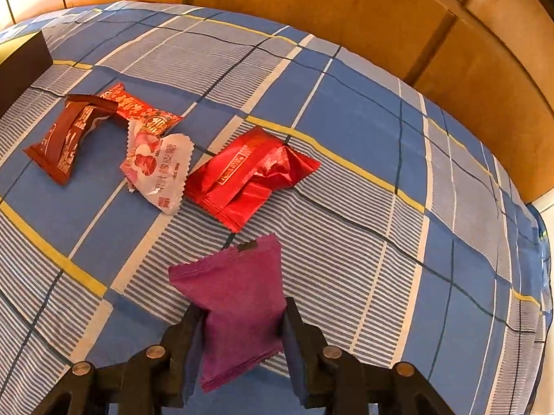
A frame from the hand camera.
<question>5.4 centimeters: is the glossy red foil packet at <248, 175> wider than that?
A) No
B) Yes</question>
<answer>A</answer>
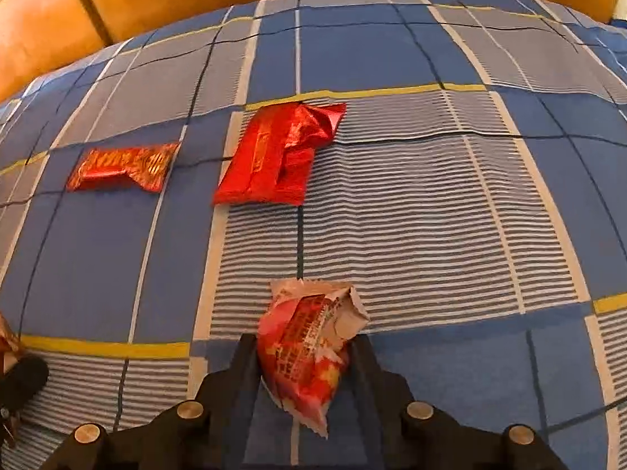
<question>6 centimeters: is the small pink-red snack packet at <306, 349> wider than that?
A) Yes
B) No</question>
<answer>B</answer>
